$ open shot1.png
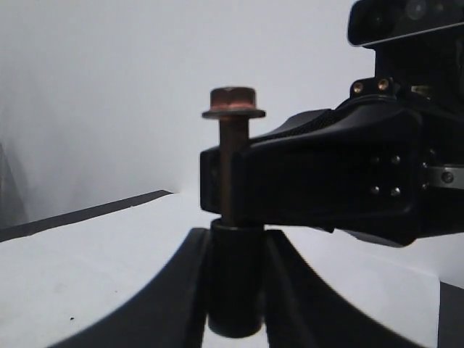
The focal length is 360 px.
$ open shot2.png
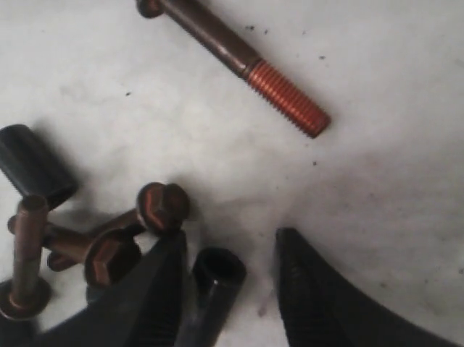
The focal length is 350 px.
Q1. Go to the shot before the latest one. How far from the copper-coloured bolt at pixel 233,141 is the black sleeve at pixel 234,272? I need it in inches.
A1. 1.5

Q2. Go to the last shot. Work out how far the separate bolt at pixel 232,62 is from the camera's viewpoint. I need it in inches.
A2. 4.4

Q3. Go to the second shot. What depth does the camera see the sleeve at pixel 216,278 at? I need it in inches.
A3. 4.6

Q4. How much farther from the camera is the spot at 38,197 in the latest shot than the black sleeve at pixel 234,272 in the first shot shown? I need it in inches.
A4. 0.9

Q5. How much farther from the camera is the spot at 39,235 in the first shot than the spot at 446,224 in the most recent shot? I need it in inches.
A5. 19.8

